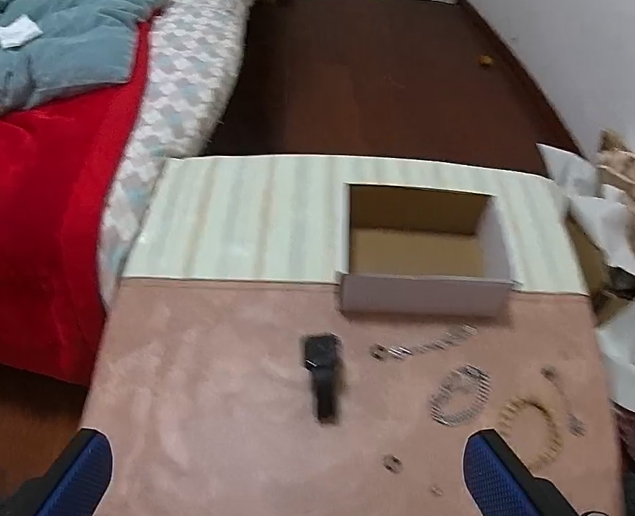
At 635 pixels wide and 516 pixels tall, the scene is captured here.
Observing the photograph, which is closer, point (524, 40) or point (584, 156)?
point (584, 156)

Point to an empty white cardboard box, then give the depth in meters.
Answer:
(422, 260), 0.494 meters

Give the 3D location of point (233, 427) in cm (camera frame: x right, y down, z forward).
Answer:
(-7.9, 16.0, 37.8)

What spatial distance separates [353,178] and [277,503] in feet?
1.347

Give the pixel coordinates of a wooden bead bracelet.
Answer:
[533, 429]

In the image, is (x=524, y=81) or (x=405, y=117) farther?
(x=524, y=81)

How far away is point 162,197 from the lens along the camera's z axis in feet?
1.807

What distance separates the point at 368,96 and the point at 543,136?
2.195 feet

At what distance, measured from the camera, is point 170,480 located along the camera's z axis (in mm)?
343

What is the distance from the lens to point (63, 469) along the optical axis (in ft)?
0.250

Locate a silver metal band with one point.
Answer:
(459, 394)

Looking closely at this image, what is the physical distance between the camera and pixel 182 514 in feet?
1.064

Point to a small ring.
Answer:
(392, 461)

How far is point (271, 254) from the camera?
1.636 ft

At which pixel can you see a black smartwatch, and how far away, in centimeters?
(322, 374), 36.8 centimeters

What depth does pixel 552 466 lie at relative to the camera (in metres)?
0.351

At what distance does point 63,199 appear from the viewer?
47.7 centimetres

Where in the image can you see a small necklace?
[562, 397]

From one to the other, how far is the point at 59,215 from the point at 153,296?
169 millimetres

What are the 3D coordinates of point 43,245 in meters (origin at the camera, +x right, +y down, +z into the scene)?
(-0.341, -0.025, 0.460)

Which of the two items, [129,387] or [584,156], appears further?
[584,156]

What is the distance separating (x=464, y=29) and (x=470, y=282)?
6.792ft

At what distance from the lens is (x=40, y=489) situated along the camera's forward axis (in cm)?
6.8
